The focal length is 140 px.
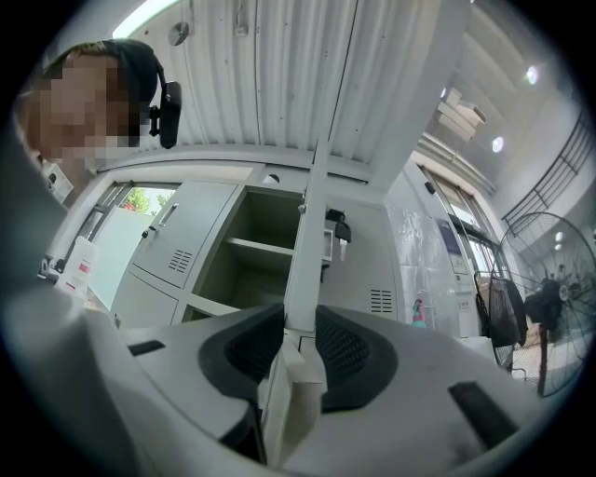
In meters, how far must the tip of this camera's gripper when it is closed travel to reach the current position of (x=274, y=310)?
0.017

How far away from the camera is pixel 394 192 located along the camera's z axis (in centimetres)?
140.1

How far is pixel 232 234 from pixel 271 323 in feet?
1.485

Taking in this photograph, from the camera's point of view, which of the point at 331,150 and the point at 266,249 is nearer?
the point at 266,249

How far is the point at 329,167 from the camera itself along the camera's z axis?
133.3cm

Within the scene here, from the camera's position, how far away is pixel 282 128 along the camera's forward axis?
121.1cm

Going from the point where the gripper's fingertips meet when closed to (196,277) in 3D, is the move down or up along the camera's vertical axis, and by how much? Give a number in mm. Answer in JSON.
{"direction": "down", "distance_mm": 59}

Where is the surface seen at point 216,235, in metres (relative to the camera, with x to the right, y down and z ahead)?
(-0.252, -0.001, 0.394)

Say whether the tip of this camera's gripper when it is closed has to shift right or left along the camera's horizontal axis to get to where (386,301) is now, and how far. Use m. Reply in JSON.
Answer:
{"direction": "right", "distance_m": 0.250}

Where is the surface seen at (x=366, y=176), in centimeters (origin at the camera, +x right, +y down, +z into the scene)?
(70.8, -61.6, 132.3)

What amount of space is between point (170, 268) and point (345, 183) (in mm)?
1486

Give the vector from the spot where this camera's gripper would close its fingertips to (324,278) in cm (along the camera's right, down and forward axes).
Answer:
(7.5, 5.9, 24.9)

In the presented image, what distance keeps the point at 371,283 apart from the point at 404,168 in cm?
240.0

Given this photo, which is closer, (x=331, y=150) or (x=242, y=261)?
(x=242, y=261)

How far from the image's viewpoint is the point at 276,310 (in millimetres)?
94

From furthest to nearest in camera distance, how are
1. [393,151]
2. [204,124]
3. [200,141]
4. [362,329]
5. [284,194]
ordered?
[200,141] → [204,124] → [393,151] → [284,194] → [362,329]

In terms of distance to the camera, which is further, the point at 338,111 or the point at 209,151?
the point at 209,151

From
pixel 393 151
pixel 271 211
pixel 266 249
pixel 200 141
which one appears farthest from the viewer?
pixel 200 141

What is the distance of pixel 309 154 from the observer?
136.3cm

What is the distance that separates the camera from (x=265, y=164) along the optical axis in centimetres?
139.5

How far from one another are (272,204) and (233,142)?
142.0cm

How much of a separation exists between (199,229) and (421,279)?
904 mm

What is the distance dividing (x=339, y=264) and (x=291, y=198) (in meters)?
0.311

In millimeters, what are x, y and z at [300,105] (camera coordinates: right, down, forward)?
(15, -1181, 1007)

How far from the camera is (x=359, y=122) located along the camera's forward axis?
41.00 inches

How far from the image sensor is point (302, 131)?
1222 mm

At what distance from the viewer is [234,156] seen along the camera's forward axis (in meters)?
1.347
